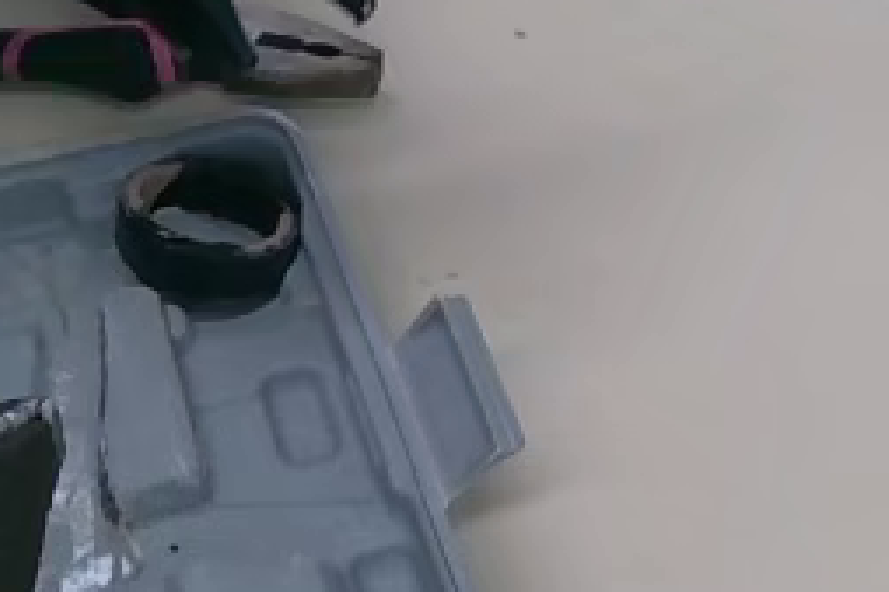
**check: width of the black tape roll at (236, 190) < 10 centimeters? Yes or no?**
yes

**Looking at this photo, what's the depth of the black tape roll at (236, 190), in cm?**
32.9 centimeters

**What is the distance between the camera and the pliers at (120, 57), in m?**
0.355 meters

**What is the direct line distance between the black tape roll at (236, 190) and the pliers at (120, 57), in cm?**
5.6 centimeters

